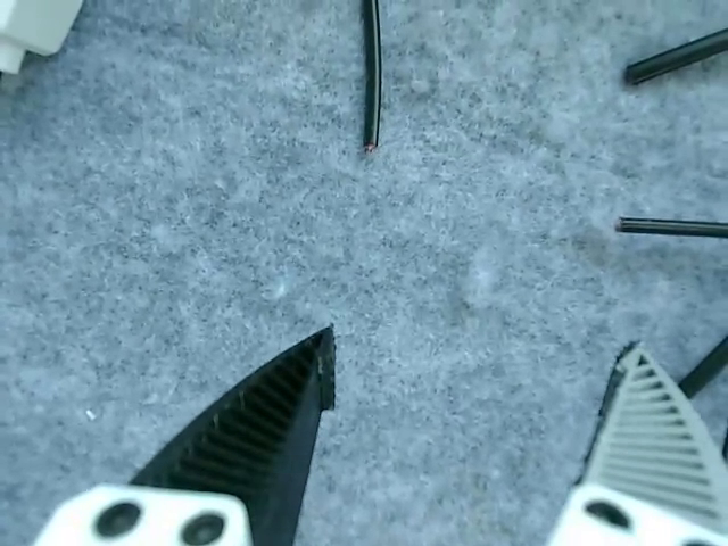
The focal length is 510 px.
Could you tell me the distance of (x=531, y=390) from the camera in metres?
0.140

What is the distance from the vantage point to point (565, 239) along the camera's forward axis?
0.455 ft

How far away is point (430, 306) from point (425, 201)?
28 millimetres

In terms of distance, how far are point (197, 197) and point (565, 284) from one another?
4.04 inches

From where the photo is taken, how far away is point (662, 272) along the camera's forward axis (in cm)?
13.9

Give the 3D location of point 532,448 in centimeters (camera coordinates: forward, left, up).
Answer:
(14.1, -4.6, -4.8)

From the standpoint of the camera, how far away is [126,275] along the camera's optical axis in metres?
0.141

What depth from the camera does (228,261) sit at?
140 millimetres

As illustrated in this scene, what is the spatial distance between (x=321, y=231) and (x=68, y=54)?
0.083m

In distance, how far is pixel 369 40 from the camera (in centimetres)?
13.7

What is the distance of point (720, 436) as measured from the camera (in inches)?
5.52

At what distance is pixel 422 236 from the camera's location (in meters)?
0.139

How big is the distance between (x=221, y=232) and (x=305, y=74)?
4.8cm

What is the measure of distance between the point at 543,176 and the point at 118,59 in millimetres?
118

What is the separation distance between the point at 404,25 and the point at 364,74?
0.017 meters

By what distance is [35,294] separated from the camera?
14.1cm

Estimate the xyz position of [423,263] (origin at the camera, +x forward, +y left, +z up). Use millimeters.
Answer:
(139, -16, 3)

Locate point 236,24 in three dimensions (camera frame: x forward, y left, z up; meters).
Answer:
(0.138, 0.034, 0.066)
